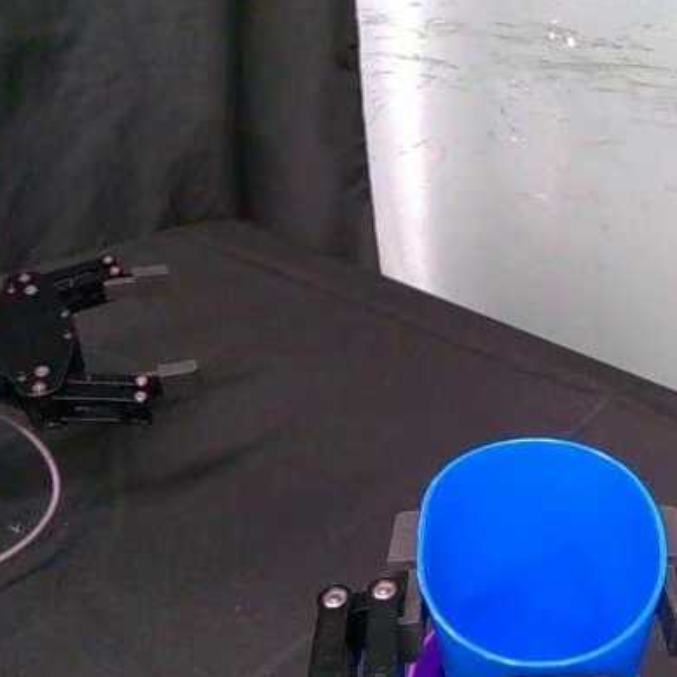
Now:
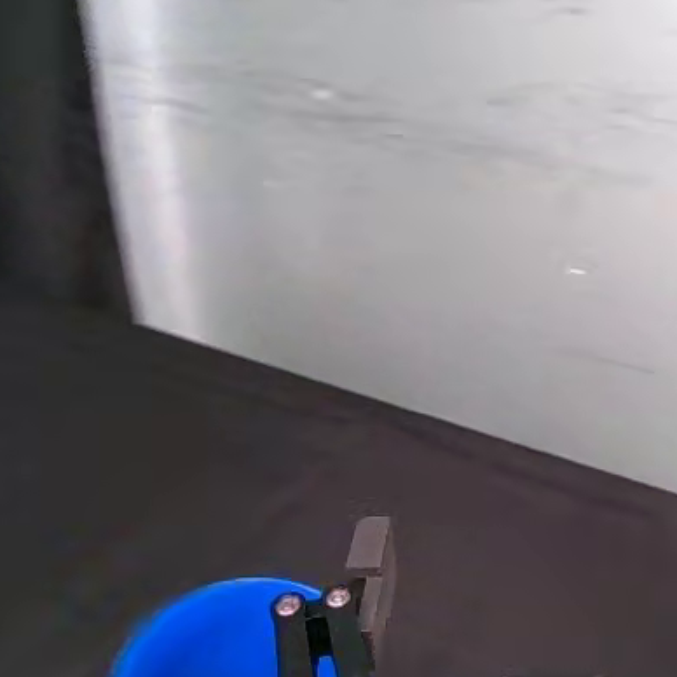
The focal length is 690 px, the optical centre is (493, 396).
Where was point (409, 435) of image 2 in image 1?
[651, 408]
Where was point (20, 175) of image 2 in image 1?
[289, 134]
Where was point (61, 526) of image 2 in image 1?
[322, 468]
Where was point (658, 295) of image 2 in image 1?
out of view
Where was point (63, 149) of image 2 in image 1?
[326, 108]
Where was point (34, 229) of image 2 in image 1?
[298, 184]
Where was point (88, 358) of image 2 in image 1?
[342, 308]
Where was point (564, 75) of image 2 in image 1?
out of view
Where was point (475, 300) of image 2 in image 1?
out of view
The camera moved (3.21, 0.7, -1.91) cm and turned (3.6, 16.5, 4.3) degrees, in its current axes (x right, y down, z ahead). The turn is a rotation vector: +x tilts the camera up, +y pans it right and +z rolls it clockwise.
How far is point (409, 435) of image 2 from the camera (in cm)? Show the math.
In image 1: (651, 408)
Lens distortion: small
With the camera's turn undone = (651, 408) rotated by (-3.6, -16.5, -4.3) degrees = (452, 447)
Disparity in x = 452 - 409 = 43 px
Pixels from centre = 452 - 493 = -41 px
Depth = (focal length * move right - pixels from centre * move ahead) / disparity = (690 * 3.21 - (-41) * (-1.91)) / 43 = (2214.9 - 78.31) / 43 = 2136.59 / 43 = 49.7 cm
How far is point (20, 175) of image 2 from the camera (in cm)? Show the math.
In image 1: (289, 134)
Lens distortion: too large to triangulate
Depth ≈ 75.8 cm
